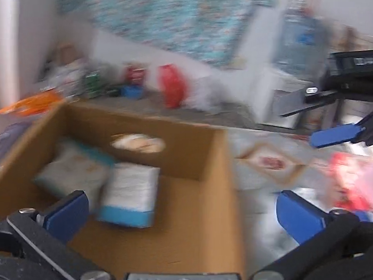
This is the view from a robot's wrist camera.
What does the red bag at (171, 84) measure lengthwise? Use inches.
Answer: About 11.1 in.
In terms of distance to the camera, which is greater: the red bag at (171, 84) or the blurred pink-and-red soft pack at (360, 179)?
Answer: The red bag.
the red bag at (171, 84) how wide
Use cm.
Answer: About 17.5 cm.
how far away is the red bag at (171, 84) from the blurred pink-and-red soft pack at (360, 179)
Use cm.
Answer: About 139.5 cm.
